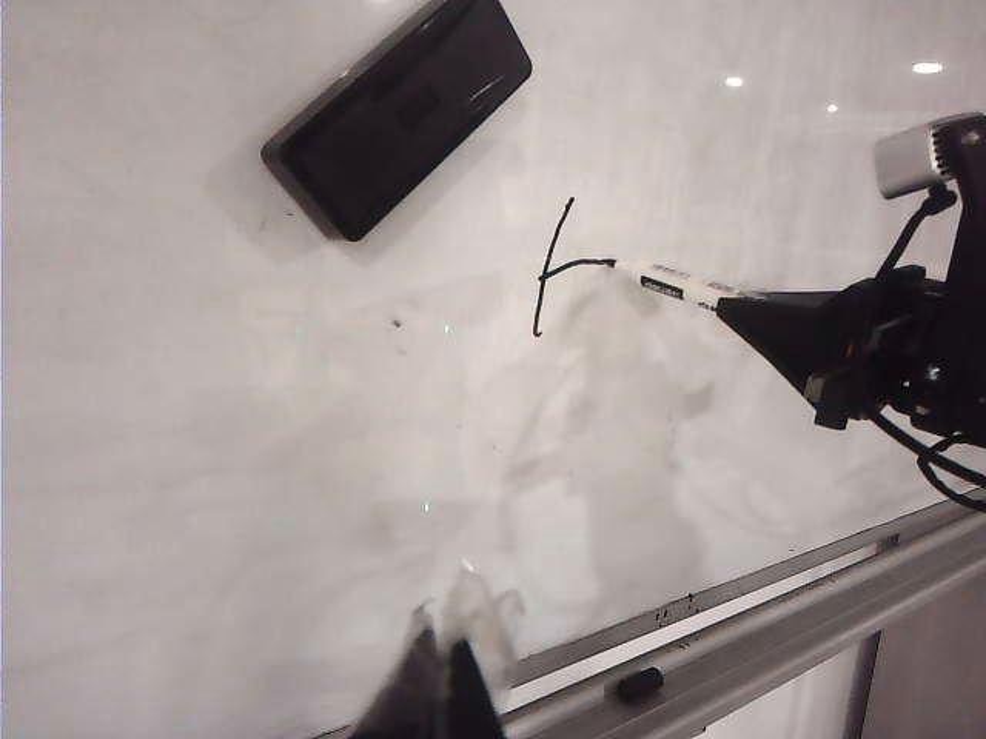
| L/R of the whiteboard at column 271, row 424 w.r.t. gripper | left |
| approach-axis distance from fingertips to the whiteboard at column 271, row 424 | 8.1 inches |
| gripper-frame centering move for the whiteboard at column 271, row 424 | left by 4.0 inches and down by 3.9 inches |
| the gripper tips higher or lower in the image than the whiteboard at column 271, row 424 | lower |
